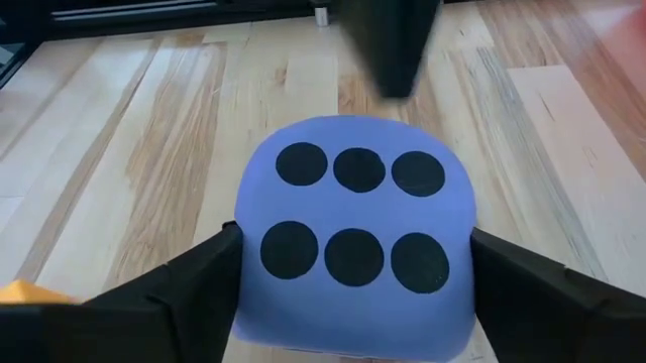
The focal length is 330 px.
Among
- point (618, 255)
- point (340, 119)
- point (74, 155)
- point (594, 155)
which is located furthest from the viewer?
point (74, 155)

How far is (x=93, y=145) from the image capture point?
253 millimetres

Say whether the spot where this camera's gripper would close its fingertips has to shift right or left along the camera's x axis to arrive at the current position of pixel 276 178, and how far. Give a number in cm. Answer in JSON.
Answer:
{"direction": "left", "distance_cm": 2.6}

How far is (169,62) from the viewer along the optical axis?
12.06 inches

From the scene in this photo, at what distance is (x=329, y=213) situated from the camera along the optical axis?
10.0 cm

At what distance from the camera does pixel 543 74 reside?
24.5 cm

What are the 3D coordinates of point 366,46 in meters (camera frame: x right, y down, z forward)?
(0.014, -0.045, 0.109)

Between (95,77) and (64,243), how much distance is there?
17.8 centimetres

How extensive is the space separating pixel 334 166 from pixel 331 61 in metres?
0.201

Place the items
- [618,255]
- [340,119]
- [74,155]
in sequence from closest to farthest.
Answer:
1. [340,119]
2. [618,255]
3. [74,155]

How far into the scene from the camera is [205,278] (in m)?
0.074

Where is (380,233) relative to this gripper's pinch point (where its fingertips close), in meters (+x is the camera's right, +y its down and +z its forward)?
(0.006, -0.004, -0.013)

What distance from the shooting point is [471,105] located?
235 millimetres

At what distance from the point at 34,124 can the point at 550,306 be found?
36.5cm

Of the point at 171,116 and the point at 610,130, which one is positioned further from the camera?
the point at 171,116

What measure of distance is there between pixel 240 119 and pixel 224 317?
0.626 ft

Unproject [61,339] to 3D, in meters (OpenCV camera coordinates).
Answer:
(-0.031, 0.019, 0.039)

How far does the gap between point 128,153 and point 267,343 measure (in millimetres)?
210

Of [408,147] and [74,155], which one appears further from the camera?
[74,155]

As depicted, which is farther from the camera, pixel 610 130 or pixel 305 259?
pixel 610 130

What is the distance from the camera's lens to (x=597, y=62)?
0.810 feet

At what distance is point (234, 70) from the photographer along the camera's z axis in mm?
289

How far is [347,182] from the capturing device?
0.104 meters

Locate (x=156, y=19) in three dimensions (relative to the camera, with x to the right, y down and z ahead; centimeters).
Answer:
(-17.1, -16.7, 33.4)

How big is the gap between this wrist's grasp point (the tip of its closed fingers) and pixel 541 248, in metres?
0.122

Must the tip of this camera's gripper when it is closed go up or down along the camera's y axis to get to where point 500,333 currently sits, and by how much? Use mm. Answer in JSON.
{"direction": "down", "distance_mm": 20}

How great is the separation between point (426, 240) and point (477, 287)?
0.062ft
